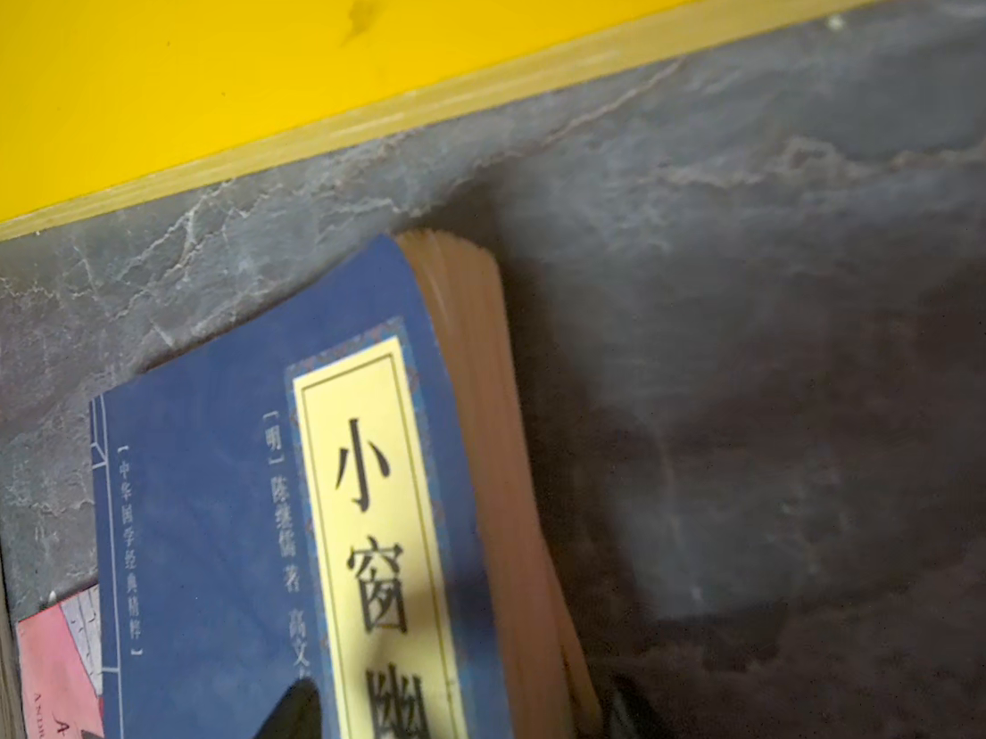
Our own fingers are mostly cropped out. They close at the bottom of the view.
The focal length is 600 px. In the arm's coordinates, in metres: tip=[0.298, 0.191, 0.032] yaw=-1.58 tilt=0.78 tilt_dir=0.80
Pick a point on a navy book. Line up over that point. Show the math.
Navy book: at (291, 550)
Going straight down, the gripper lands at: (443, 720)
Offset right in the image: about -0.032 m
Offset up in the image: about 0.022 m
Image right, in the arm's axes = (cos(yaw), sin(yaw)) = (cos(-1.58), sin(-1.58)) = (-0.009, -1.000)
Image up, in the arm's axes = (-sin(yaw), cos(yaw)) = (1.000, -0.009)
Move = offset right * image right + offset up * image up = -0.032 * (-0.009, -1.000) + 0.022 * (1.000, -0.009) = (0.022, 0.032) m
Goal = tip + move = (0.298, 0.191) + (0.022, 0.032) = (0.320, 0.223) m
Length of the move = sqrt(0.022^2 + 0.032^2) = 0.039 m
Lined up to begin with (within 0.02 m)? 0.039 >= 0.02, so no
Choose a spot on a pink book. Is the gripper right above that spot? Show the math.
Pink book: at (59, 635)
Going straight down, the gripper lands at: (443, 720)
Offset right in the image: about -0.156 m
Offset up in the image: about -0.021 m (measured in the arm's xy plane; from this camera angle, the point appears above the landing spot)
Image right, in the arm's axes = (cos(yaw), sin(yaw)) = (cos(-1.58), sin(-1.58)) = (-0.009, -1.000)
Image up, in the arm's axes = (-sin(yaw), cos(yaw)) = (1.000, -0.009)
Move = offset right * image right + offset up * image up = -0.156 * (-0.009, -1.000) + (-0.021) * (1.000, -0.009) = (-0.020, 0.156) m
Goal = tip + move = (0.298, 0.191) + (-0.020, 0.156) = (0.278, 0.347) m
Length of the move = sqrt((-0.020)^2 + 0.156^2) = 0.157 m
Lined up (within 0.02 m)? 0.157 >= 0.02, so no
